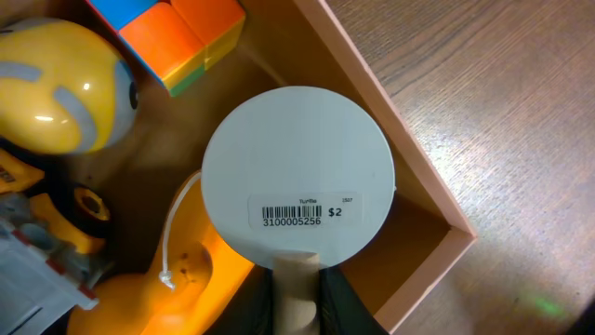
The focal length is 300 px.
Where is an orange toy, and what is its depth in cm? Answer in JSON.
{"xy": [143, 308], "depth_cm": 12.8}
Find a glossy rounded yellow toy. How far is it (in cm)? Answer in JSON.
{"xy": [67, 84], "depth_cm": 11.3}
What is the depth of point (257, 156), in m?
0.078
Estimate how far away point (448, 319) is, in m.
0.257
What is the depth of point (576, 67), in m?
0.277
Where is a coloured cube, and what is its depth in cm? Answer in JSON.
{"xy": [214, 18], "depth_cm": 13.2}
